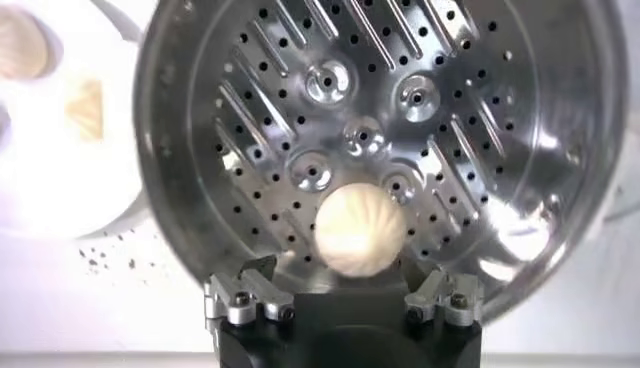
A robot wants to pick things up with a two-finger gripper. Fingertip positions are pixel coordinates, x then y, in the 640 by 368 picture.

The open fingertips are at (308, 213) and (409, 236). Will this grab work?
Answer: Yes

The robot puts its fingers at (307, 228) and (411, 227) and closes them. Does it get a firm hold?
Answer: Yes

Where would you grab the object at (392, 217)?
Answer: [[305, 237], [412, 211]]

